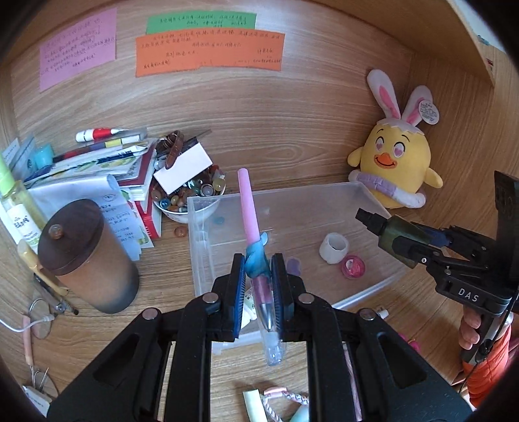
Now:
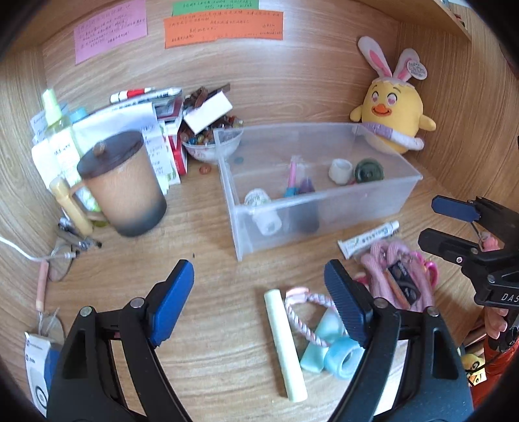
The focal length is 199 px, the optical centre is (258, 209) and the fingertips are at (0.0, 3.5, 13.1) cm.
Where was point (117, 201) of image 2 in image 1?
[85, 292]
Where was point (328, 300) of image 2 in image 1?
[305, 399]
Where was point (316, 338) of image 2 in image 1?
out of view
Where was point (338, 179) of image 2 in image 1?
[331, 259]
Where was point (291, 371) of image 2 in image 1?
out of view
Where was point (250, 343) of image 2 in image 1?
out of view
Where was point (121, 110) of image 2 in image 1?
[75, 181]
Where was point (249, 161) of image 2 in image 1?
[230, 224]
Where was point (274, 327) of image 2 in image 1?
[252, 420]
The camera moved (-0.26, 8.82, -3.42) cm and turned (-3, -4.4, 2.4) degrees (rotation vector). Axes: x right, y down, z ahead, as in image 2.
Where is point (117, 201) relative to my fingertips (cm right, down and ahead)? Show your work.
In image 1: (85, 292)
Lens distortion: too large to triangulate
Depth by eye ≈ 17.7 cm
Right of the camera ≈ -15.3 cm
Down from the camera ≈ -0.8 cm
Offset = (right, down, depth) - fingertips = (-15.3, -0.8, 17.7) - (0.0, 3.5, 13.1) = (-15.3, -4.3, 4.6) cm
Would closing now pinch that exact spot? no
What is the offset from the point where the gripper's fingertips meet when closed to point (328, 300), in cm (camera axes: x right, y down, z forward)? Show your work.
In image 1: (305, 399)
Lens distortion: too large to triangulate
Depth by eye ≈ 15.6 cm
Right of the camera ≈ 6.3 cm
Down from the camera ≈ 8.1 cm
Offset = (right, down, depth) - fingertips = (6.3, 8.1, 15.6) - (0.0, 3.5, 13.1) = (6.3, 4.6, 2.5) cm
Would closing now pinch that exact spot? no
